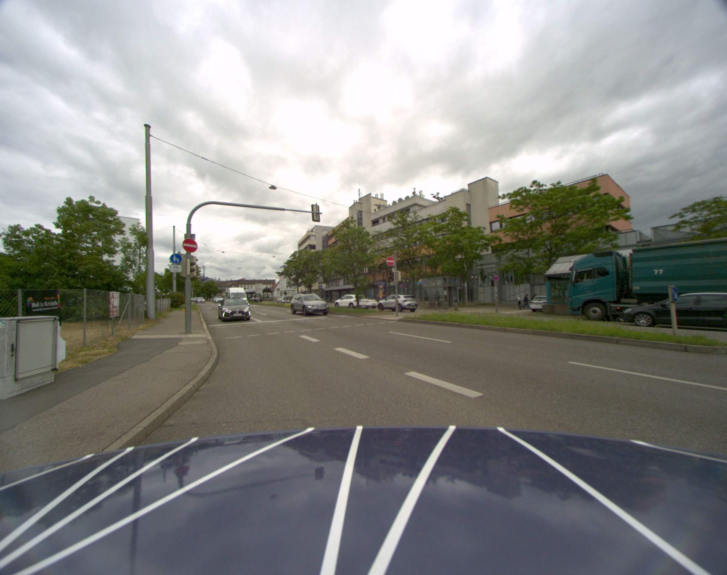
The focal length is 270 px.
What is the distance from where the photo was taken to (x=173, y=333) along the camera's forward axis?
1175 centimetres

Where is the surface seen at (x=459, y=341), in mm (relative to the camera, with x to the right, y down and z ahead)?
(3093, 1737, 8801)

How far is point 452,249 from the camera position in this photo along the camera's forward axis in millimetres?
35418

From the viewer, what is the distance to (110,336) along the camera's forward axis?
34.2ft

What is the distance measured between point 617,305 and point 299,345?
16.7m

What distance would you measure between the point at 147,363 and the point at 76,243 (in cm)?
1262

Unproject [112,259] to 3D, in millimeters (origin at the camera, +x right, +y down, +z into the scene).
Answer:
(-14805, -1672, 16073)

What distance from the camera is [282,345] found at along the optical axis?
359 inches

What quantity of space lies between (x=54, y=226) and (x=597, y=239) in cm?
4018

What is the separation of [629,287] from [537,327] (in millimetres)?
8849

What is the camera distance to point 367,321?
50.1ft

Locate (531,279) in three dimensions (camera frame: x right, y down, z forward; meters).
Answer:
(22.16, -1.10, 36.40)

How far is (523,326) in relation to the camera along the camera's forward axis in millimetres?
10110

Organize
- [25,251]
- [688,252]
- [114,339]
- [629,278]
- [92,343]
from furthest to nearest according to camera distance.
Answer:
[629,278]
[688,252]
[25,251]
[114,339]
[92,343]

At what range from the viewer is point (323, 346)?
28.6ft

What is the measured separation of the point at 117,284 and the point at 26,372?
13.0 meters

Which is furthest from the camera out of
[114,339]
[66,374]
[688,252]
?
[688,252]

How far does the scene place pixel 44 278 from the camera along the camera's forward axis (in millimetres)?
13168

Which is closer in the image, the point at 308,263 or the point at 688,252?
the point at 688,252

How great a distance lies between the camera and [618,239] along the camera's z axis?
2976cm

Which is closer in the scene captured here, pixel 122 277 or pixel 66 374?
pixel 66 374

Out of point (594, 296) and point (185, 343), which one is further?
point (594, 296)

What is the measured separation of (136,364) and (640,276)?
68.9 ft
